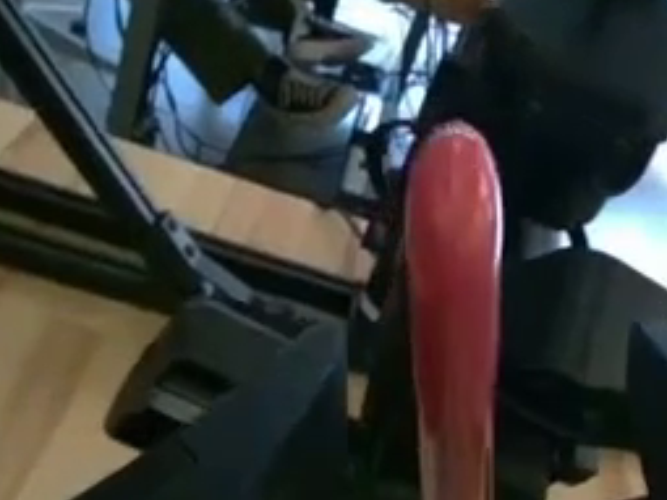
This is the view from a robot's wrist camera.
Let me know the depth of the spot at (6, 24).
46.3 centimetres

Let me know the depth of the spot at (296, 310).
56.6 centimetres

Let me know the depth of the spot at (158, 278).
54.6 centimetres

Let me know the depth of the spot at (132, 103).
158.7 centimetres

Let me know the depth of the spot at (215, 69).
186.1 centimetres

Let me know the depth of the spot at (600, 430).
21.4 centimetres

